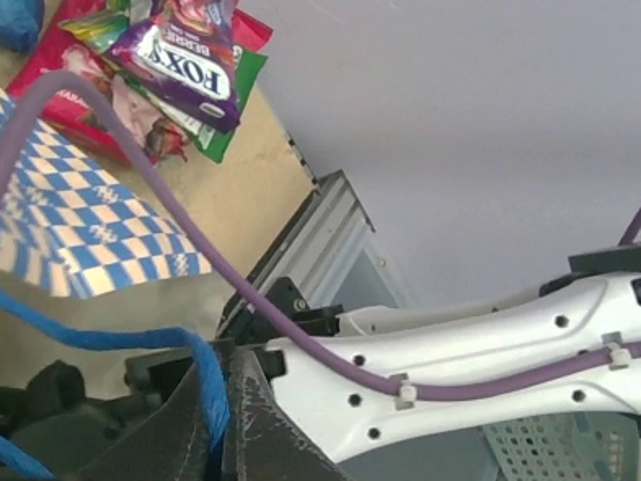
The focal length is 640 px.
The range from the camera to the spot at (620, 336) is 30.7 cm.
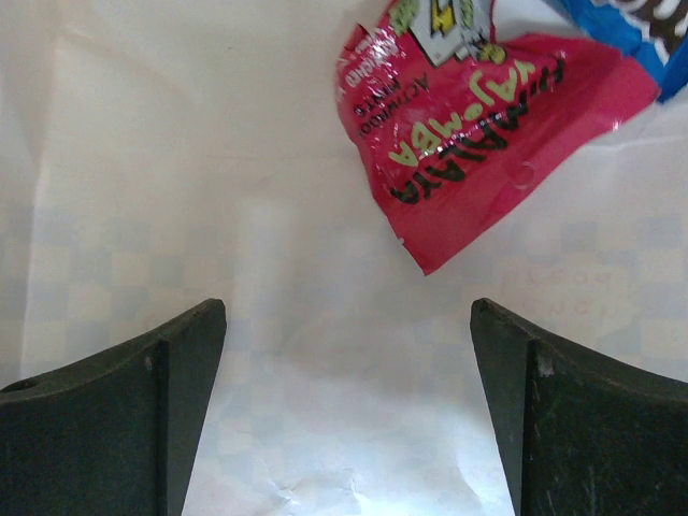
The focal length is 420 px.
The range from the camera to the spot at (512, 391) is 11.3 cm.
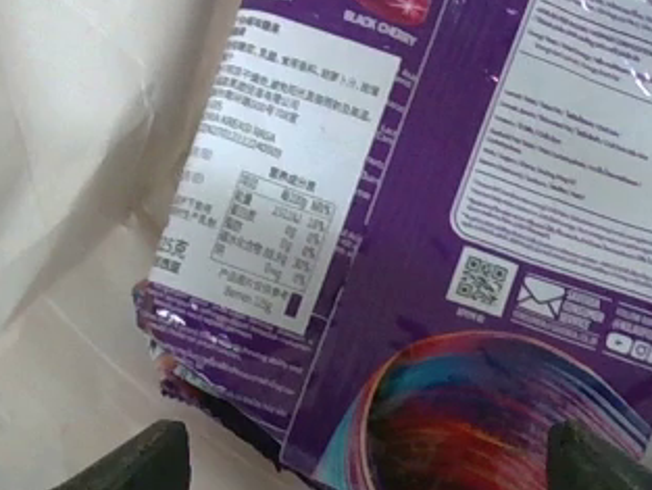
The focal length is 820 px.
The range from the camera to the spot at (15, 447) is 21.7 cm.
